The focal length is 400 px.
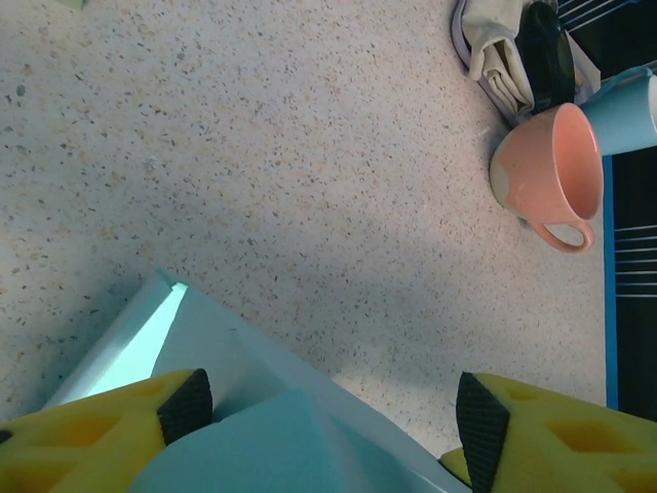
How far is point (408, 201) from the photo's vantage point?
0.346m

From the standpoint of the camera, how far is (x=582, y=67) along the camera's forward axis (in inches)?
24.44

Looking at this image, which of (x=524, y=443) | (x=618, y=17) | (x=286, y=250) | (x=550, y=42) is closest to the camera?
(x=524, y=443)

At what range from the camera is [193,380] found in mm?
84

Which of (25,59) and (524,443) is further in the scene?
(25,59)

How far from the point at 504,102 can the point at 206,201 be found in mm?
348

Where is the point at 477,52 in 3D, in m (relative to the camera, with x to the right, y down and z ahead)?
(0.142, -0.183, 0.376)

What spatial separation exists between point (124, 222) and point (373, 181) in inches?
7.36

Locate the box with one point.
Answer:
[221,354]

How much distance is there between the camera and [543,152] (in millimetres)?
360

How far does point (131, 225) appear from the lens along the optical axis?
0.693 feet

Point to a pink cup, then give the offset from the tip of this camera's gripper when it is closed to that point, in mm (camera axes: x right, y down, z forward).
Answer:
(549, 174), offset (197, -99, 263)

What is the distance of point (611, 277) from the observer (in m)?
0.633

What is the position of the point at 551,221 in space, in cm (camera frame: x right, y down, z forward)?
(22.3, -2.5, 39.6)

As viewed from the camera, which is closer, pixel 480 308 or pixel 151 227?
pixel 151 227

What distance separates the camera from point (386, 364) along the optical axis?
1.024ft

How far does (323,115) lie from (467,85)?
0.207 metres

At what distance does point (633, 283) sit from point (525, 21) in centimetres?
44.3

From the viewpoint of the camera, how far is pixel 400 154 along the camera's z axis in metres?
0.346
